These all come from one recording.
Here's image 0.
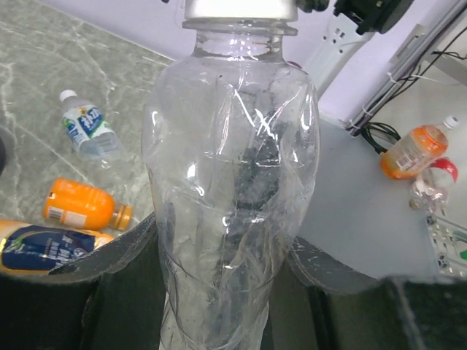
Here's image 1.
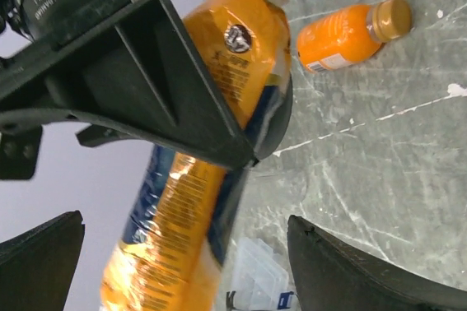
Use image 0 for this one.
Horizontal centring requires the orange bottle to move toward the right.
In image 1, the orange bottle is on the right.
